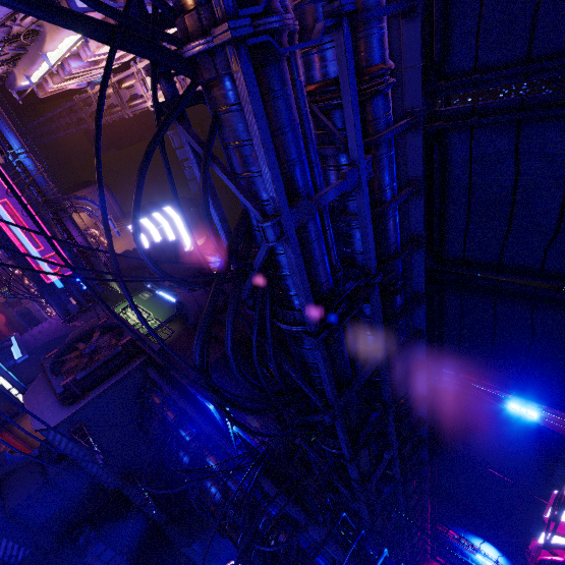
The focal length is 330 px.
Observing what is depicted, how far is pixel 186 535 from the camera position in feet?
71.5

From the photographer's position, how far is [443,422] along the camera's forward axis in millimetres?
13283

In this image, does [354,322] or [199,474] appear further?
[199,474]

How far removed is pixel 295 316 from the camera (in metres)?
6.89

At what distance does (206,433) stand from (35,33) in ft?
57.8

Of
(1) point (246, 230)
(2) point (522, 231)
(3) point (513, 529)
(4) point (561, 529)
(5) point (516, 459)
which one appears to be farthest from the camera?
(4) point (561, 529)

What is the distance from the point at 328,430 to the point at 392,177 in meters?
7.03

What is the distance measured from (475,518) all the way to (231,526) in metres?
12.8

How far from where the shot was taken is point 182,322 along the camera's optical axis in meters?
24.9

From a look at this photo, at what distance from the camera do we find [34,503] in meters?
15.2

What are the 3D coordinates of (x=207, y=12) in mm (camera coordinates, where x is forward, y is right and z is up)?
(4228, -947, 3378)

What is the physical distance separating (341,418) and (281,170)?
20.1 feet

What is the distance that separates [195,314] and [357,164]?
19518 mm

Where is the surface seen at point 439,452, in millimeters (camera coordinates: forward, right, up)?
(14530, 7136, -7769)

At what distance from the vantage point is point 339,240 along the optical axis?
8490 millimetres

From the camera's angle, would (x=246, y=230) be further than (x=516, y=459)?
No

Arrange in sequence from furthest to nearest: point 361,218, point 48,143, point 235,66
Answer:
1. point 48,143
2. point 361,218
3. point 235,66

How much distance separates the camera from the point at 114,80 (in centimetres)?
2590

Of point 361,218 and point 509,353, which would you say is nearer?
point 361,218

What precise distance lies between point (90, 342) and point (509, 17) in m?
20.6

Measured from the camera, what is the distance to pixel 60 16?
12.0 ft

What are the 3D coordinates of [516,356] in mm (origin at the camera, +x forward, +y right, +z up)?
(9428, 6839, -2192)

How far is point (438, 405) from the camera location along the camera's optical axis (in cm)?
1285
